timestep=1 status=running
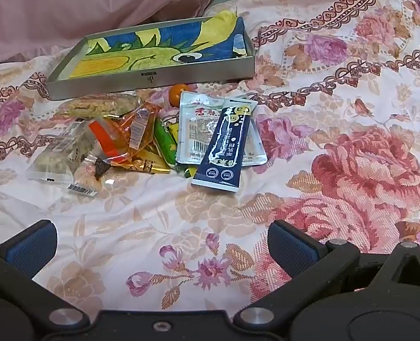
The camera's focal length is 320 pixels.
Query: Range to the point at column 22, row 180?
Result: 13.1 in.
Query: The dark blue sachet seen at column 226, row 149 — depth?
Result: 13.7 in.
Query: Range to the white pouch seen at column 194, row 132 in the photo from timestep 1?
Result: 15.1 in.
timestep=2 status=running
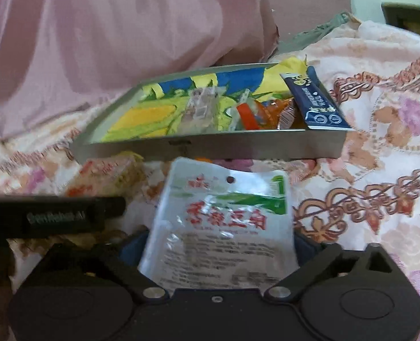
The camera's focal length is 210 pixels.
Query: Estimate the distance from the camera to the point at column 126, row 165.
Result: 7.5 in.
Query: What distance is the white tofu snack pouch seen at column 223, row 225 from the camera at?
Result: 5.1 in.
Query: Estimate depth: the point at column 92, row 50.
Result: 18.5 in.
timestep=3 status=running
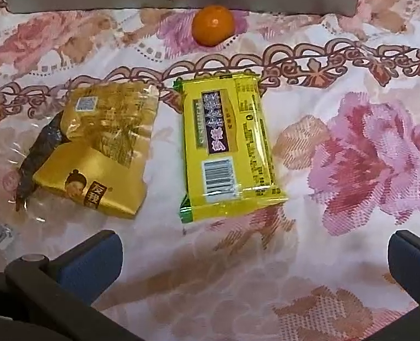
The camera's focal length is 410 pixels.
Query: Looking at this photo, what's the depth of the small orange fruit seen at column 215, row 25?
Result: 11.9 in.
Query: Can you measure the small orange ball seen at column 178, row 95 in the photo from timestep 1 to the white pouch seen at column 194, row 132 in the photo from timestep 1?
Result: 3.9 in.
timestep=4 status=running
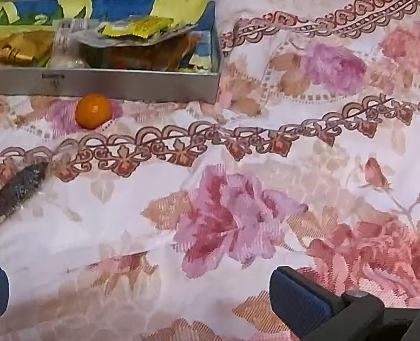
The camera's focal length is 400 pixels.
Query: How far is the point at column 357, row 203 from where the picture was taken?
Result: 12.4 in.
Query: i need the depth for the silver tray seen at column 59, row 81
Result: 14.8 in.
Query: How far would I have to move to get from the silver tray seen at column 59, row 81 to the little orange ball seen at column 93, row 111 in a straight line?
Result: 2.4 in.
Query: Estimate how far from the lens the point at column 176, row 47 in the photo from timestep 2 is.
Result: 19.7 in.
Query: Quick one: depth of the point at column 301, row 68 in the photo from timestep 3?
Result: 10.9 in.
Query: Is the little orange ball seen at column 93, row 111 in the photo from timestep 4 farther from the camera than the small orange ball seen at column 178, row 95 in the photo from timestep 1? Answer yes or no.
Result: No.
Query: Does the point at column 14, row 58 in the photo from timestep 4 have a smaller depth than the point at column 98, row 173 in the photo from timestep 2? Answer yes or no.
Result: No.
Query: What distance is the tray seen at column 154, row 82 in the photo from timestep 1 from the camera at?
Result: 19.3 in.
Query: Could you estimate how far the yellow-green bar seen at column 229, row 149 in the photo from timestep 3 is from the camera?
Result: 9.2 in.
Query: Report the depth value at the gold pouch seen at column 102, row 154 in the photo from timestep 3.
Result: 8.8 in.
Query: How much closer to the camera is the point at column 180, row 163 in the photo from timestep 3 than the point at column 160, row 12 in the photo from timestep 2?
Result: 7.8 in.
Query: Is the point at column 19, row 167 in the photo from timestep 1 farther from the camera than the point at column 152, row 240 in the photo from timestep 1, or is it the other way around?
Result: The point at column 19, row 167 in the photo from timestep 1.
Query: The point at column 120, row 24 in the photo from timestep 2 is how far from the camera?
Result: 17.2 in.
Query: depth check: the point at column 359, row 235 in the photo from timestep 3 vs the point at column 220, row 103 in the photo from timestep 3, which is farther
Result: The point at column 220, row 103 in the photo from timestep 3.
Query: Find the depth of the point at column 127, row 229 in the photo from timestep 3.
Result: 8.2 in.
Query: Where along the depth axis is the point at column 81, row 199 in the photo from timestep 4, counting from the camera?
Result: 11.2 in.
